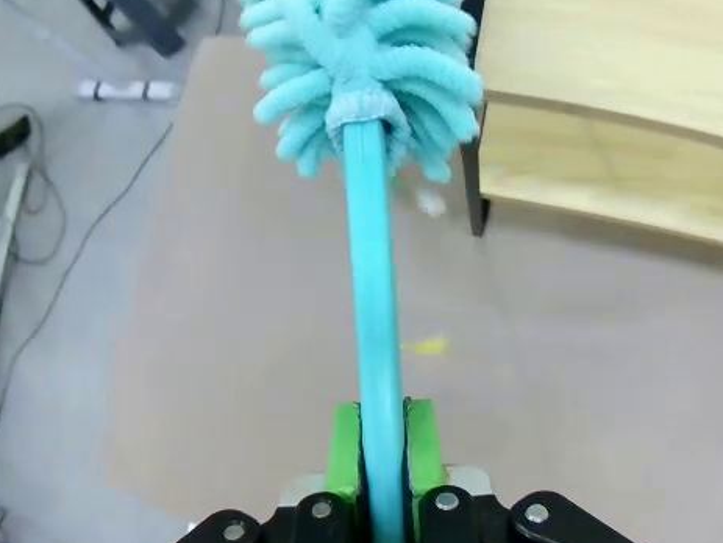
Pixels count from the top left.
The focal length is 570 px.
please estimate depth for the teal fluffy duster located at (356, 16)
0.119 m
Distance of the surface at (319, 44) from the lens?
0.120 m
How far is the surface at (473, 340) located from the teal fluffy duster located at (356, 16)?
0.483 m
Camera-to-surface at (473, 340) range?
0.571 m
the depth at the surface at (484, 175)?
0.429 m
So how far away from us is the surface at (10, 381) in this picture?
1.722 m
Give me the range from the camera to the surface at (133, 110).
1.759 m
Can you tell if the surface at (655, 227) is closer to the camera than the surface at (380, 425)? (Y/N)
N
